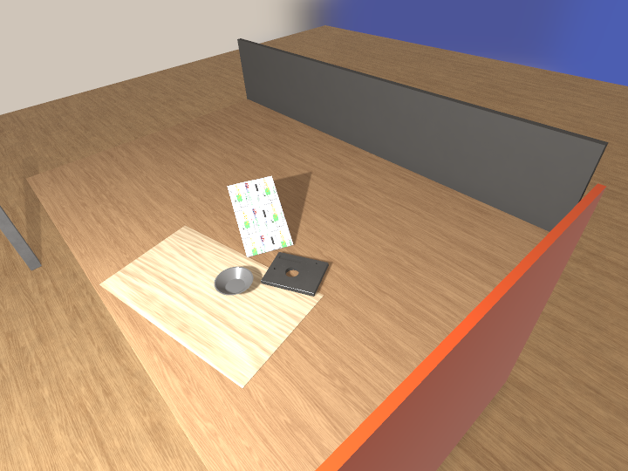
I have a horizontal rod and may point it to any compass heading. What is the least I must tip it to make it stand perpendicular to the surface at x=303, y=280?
90°
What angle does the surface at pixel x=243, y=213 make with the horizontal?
33°
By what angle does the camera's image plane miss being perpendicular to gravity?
50°
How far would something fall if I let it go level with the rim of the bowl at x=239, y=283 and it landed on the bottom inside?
2.0 centimetres
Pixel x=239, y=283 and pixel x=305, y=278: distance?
17.4 centimetres
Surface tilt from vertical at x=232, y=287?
89°
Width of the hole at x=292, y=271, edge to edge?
3.7 centimetres
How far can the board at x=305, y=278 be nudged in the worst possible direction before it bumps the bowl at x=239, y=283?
2.2 centimetres
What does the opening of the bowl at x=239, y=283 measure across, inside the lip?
9.3 centimetres
